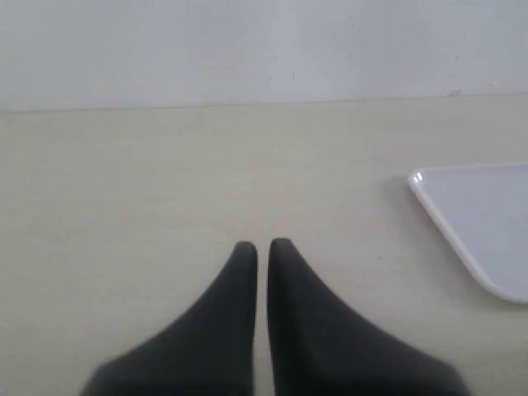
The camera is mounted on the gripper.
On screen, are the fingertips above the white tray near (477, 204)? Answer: No.
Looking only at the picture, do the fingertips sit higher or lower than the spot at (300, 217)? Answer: In the picture, the fingertips appear lower than the spot at (300, 217).
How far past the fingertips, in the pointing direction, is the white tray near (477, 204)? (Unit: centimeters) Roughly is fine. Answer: About 30 cm along the axis.
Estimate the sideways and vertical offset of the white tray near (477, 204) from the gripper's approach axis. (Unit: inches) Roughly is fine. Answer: Move 9 in right and 4 in down.
